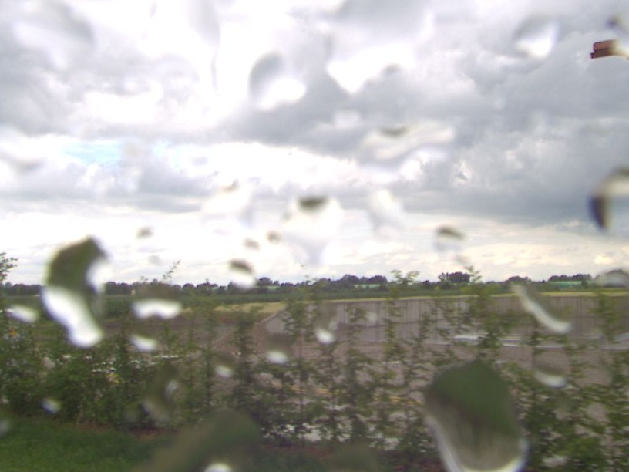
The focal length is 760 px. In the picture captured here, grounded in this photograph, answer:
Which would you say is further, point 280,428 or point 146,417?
point 146,417

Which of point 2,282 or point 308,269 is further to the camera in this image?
point 2,282

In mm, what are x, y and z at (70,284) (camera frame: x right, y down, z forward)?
(-3523, 696, 10926)

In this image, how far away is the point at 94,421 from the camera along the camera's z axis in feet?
32.8

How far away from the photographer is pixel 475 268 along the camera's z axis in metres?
7.21

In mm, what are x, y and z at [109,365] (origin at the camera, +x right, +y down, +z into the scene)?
(-2659, 1613, 9682)

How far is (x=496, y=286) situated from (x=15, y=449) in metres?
6.04

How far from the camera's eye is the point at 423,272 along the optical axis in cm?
760

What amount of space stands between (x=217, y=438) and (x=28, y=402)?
11.8 feet

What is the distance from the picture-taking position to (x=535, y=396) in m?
6.91

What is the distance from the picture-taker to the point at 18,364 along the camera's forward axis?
1059cm

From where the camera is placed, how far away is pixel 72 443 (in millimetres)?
9086

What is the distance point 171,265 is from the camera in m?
9.64

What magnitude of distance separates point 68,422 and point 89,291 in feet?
5.66

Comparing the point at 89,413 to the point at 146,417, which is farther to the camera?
the point at 89,413

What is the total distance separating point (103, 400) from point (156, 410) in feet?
2.65

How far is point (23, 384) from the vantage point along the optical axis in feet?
34.2

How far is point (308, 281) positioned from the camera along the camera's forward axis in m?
8.32

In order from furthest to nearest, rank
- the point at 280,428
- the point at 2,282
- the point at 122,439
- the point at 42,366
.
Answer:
the point at 2,282
the point at 42,366
the point at 122,439
the point at 280,428

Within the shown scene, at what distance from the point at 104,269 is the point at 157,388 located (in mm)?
1886

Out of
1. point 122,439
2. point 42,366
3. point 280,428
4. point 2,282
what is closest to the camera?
point 280,428

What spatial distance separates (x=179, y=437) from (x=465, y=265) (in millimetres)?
4052

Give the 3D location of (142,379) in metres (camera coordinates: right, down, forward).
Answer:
(-2.19, 1.76, 9.54)
